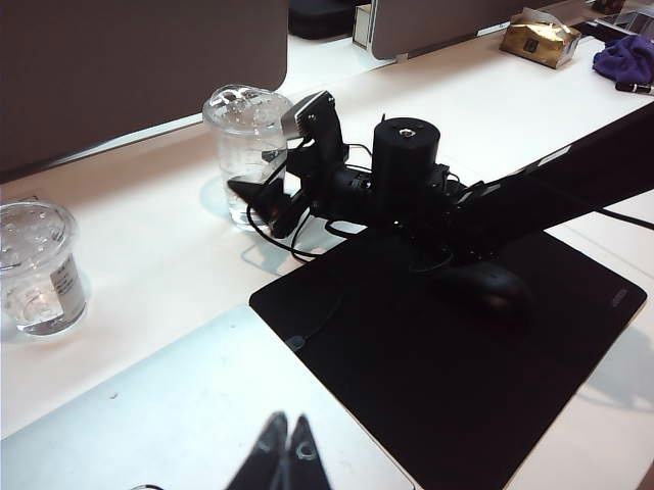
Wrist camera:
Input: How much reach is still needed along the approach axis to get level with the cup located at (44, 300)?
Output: 0.262 m
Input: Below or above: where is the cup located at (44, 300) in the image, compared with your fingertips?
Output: Above
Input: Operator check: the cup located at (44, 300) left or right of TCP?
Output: Left
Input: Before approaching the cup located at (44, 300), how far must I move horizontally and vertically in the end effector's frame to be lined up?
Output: Left by 0.244 m, down by 0.156 m
